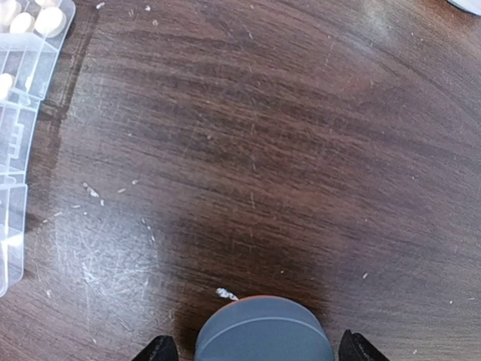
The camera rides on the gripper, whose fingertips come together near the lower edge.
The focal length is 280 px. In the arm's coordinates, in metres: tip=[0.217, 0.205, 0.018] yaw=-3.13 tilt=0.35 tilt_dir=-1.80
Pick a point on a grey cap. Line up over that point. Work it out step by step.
Grey cap: at (263, 352)
Spot straight below the gripper: (258, 350)
Error right in the image ~ 0.001 m
Error up in the image ~ 0.004 m
Image right, in the arm's axes = (cos(yaw), sin(yaw)) = (cos(-3.13), sin(-3.13)) = (-1.000, -0.012)
Image up, in the arm's axes = (-sin(yaw), cos(yaw)) = (0.012, -1.000)
Move = error right * image right + error up * image up = 0.001 * (-1.000, -0.012) + 0.004 * (0.012, -1.000) = (-0.001, -0.004) m
Goal = tip + move = (0.217, 0.205) + (-0.001, -0.004) = (0.216, 0.201) m
Length of the move = sqrt((-0.001)**2 + (-0.004)**2) = 0.004 m
Lined up to begin with (within 0.02 m)? 0.004 < 0.02, so yes
